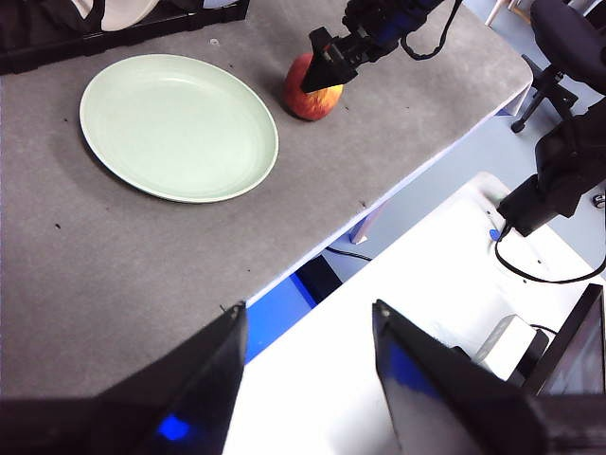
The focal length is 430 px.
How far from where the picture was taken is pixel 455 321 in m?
0.483

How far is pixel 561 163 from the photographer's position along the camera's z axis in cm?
50.5

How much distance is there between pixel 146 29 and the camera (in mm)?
515

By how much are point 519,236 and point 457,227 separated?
99mm

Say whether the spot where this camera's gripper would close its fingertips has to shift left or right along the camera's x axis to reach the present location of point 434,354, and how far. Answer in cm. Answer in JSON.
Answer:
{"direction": "right", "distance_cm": 2.7}

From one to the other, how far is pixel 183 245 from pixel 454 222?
34.6 centimetres

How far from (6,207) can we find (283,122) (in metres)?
0.308

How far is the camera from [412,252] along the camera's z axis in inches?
20.16

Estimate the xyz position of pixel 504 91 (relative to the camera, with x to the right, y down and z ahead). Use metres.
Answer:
(0.355, -0.249, 0.790)

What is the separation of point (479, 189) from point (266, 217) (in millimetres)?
331

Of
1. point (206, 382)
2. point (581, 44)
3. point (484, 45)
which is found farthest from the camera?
point (581, 44)

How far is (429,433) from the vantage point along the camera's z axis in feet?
0.290

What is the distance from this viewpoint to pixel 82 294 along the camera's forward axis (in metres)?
0.354

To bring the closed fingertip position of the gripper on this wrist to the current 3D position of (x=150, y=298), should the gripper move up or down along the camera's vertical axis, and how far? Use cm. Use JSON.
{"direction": "down", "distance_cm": 3.4}

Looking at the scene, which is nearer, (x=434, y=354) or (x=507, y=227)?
(x=434, y=354)

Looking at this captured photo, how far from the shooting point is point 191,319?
375 millimetres

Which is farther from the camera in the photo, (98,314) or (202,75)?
(202,75)

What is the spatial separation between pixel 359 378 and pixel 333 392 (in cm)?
3.0

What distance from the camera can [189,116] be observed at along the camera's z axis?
0.485m

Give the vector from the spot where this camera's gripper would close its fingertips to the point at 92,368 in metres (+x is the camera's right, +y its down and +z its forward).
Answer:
(-0.166, 0.080, 0.197)

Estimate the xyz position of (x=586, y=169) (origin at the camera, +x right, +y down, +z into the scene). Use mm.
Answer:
(313, -66, 489)

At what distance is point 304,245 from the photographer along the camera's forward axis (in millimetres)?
458

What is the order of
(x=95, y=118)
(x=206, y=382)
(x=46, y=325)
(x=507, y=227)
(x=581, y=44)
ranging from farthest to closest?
1. (x=581, y=44)
2. (x=507, y=227)
3. (x=95, y=118)
4. (x=46, y=325)
5. (x=206, y=382)

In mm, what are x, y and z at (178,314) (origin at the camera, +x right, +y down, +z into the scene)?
(-114, 75, 373)

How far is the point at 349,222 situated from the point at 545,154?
0.835ft

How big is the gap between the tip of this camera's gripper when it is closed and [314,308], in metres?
0.303

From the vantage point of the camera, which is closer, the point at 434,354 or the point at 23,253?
the point at 434,354
